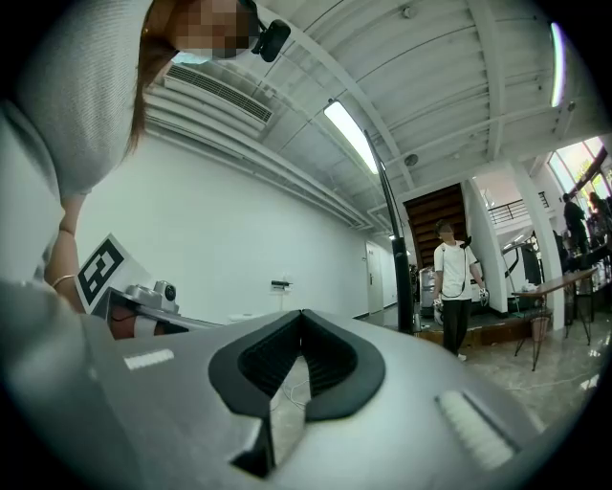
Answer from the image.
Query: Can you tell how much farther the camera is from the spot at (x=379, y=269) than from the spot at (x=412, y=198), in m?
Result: Approx. 1.71 metres.
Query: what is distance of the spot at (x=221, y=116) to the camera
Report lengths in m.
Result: Approx. 1.12 metres.
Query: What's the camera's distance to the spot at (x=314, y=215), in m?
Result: Approx. 2.54 metres.
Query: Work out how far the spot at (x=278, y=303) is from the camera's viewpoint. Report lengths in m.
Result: Approx. 1.68 metres.
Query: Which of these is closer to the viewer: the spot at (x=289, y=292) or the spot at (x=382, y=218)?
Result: The spot at (x=289, y=292).
